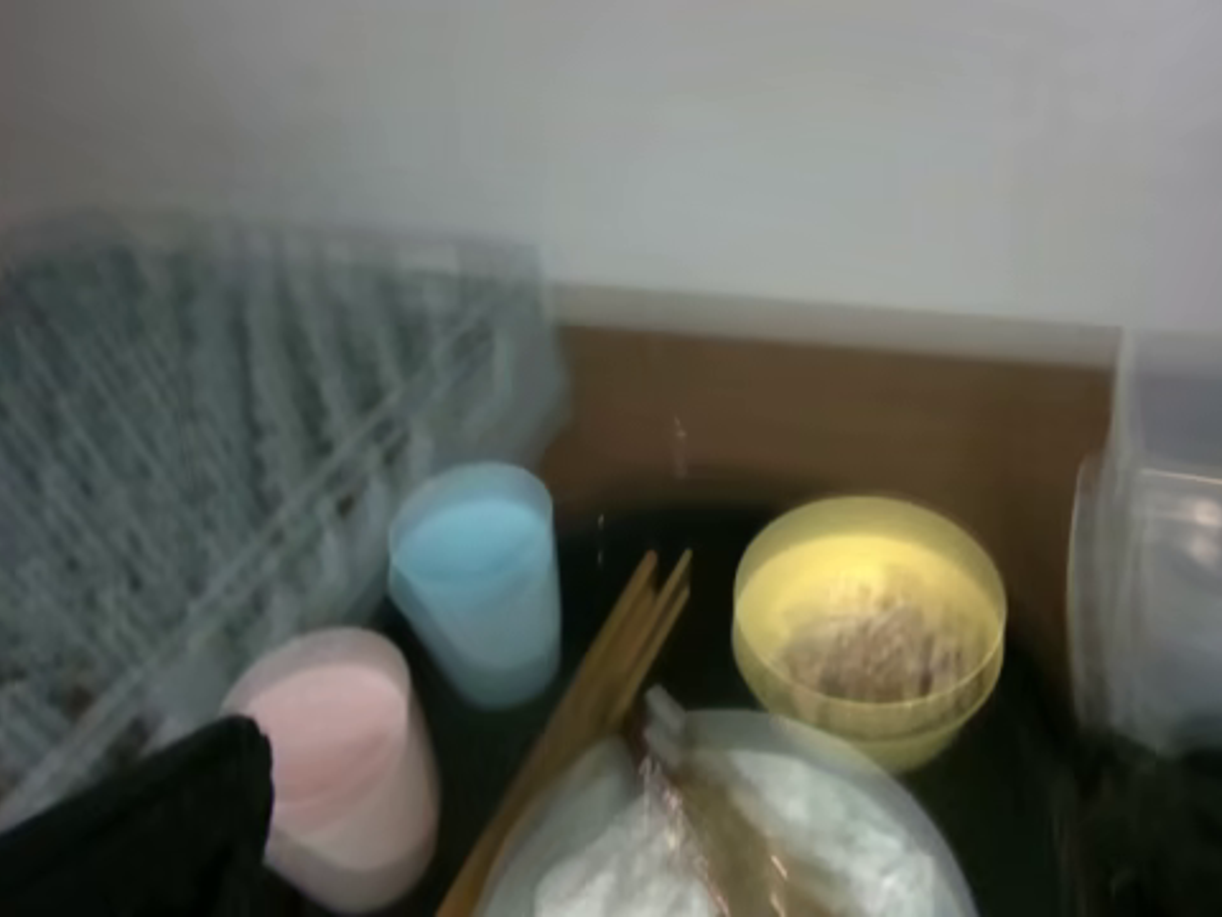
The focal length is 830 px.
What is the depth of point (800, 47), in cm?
53.5
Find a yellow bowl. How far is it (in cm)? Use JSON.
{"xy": [851, 538], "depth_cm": 42.6}
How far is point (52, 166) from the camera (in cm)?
83.2
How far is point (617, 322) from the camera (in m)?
0.68
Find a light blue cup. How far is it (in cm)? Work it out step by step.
Location: (472, 531)
Edges: (473, 464), (473, 704)
Apparent size = 704 − 464 = 240 px
Real size ≈ 11.8 cm
Depth = focal length × real size ÷ apparent size = 830 × 11.8 ÷ 240 = 40.8 cm
